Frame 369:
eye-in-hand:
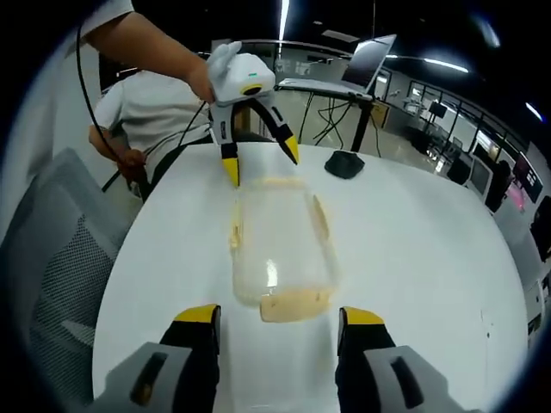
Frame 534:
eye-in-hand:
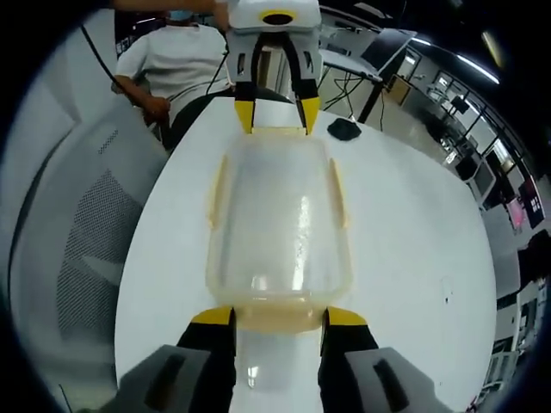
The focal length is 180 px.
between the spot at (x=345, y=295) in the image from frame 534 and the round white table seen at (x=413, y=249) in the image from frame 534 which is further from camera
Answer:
round white table seen at (x=413, y=249) in the image from frame 534
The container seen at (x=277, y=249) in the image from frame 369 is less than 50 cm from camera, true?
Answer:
Yes
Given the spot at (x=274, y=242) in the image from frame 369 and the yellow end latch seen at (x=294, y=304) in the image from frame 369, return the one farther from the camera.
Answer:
spot at (x=274, y=242) in the image from frame 369
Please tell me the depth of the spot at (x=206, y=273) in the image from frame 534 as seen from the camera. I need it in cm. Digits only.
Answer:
20.4
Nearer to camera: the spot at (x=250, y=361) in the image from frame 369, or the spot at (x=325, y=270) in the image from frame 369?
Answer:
spot at (x=250, y=361) in the image from frame 369
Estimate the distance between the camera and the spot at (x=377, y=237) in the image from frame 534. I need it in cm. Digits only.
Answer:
26.9
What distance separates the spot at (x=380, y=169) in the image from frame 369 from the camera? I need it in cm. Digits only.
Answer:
36.8
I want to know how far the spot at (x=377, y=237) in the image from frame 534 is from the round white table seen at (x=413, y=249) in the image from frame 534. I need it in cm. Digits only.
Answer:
9.6
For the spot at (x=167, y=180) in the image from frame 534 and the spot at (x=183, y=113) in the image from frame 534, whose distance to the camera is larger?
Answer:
spot at (x=183, y=113) in the image from frame 534
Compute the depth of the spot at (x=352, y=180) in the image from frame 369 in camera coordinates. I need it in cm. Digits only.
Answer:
32.0
